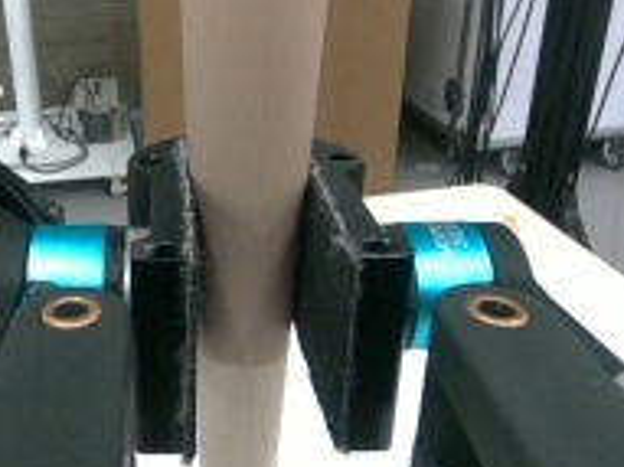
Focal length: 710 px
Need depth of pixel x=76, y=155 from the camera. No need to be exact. 2.1 m.
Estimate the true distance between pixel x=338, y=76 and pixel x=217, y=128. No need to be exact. 2.0 m.
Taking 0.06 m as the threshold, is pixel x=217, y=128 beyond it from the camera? Yes.
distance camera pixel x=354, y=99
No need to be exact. 2.1 m.
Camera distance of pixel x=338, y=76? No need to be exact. 2.1 m.
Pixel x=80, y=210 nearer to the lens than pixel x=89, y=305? No.
